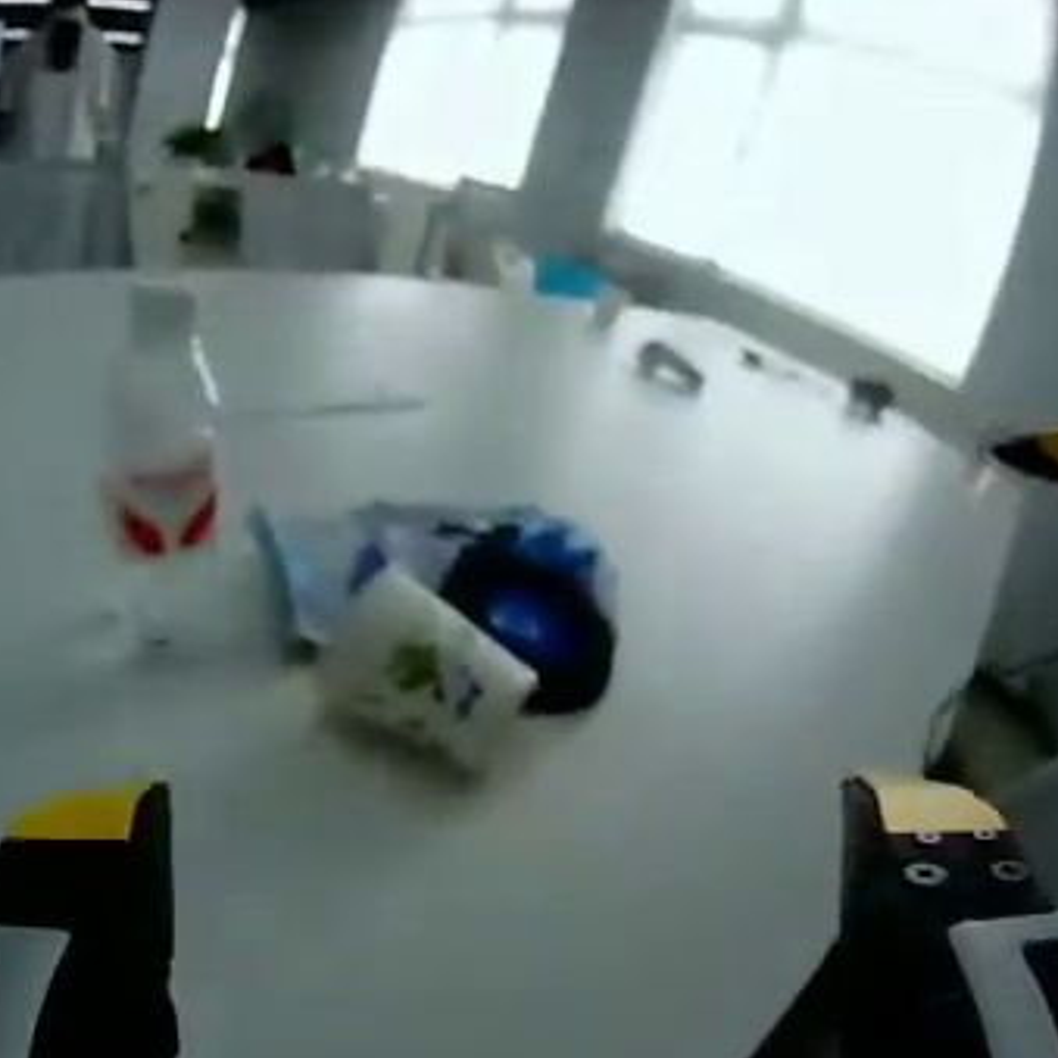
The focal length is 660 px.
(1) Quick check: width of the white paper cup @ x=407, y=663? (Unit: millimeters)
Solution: 58 mm, roughly.
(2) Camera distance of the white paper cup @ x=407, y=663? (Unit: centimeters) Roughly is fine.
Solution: Its depth is about 27 cm.
